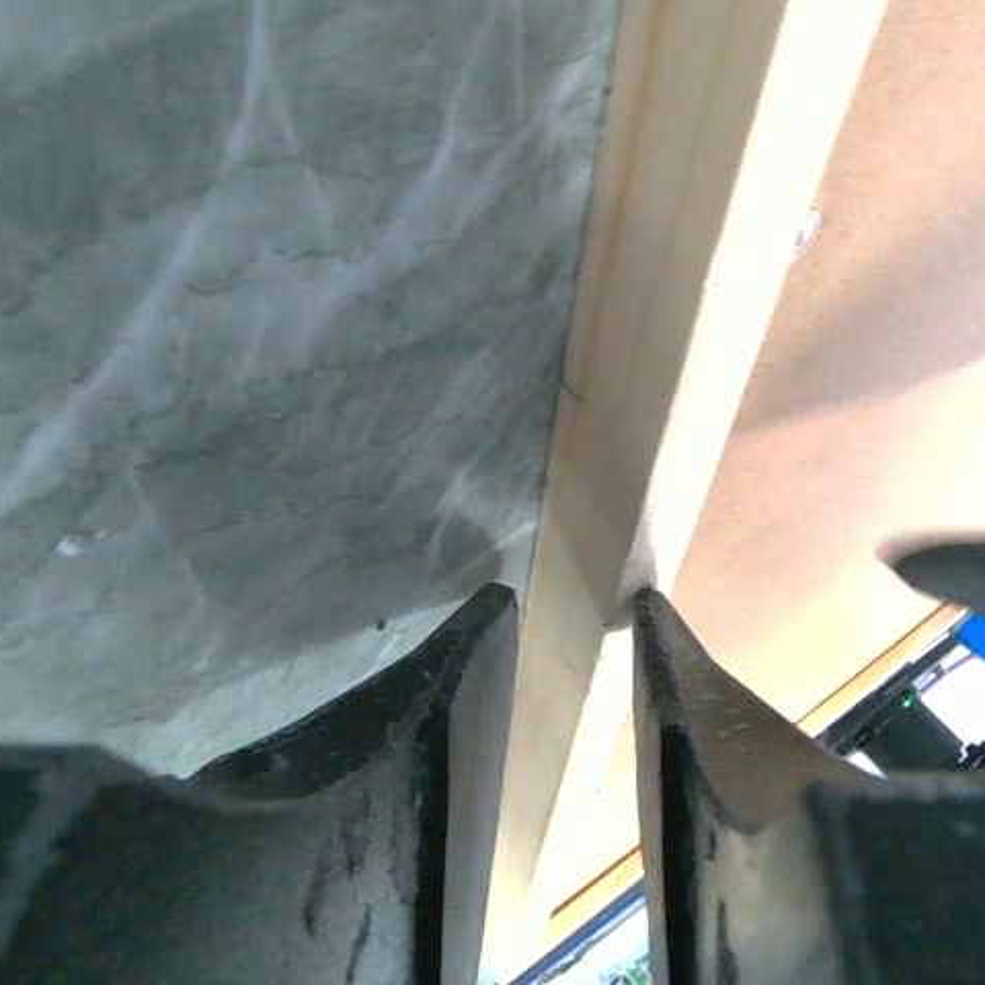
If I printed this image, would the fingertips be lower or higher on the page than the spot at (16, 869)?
Higher.
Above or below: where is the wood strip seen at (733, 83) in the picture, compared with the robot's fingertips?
Above.
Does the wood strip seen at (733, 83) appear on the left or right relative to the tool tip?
Right.
